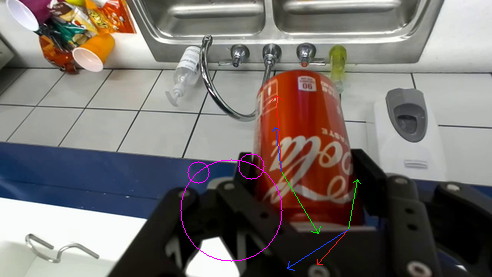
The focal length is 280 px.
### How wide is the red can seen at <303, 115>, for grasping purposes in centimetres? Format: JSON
{"result_cm": 5.2}

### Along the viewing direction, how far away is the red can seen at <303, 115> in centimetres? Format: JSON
{"result_cm": 14.8}

